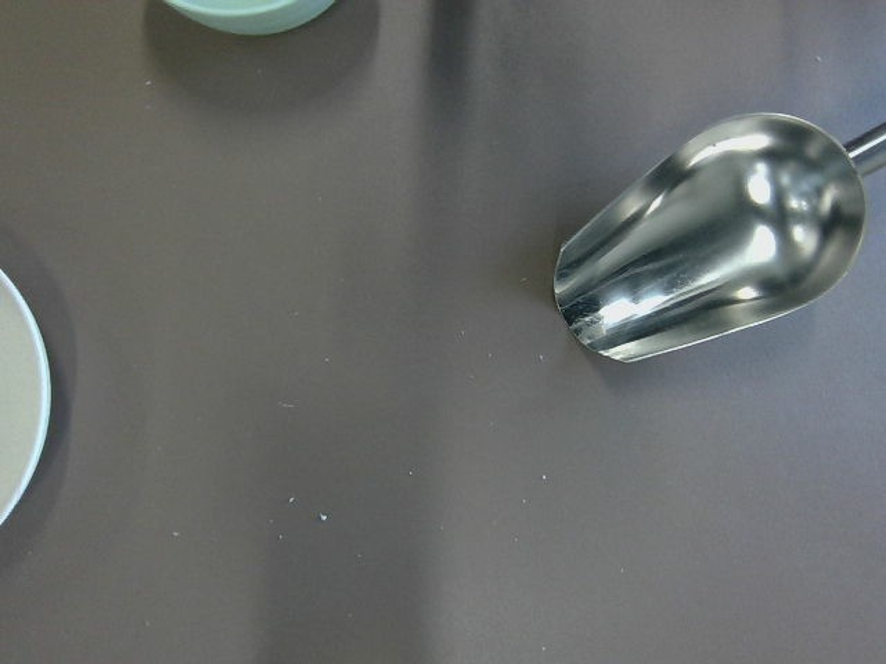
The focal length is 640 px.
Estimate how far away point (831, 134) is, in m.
0.345
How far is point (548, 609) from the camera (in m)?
0.329
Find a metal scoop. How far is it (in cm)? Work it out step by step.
Position in the image: (742, 227)
Edge pixels: (554, 284), (860, 182)
Apparent span = sqrt((860 - 554)**2 + (284 - 182)**2) = 323 px
Physical span ~ 15.5 cm
Depth = focal length * physical span / apparent span = 640 * 15.5 / 323 = 30.7 cm
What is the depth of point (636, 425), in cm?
33.5
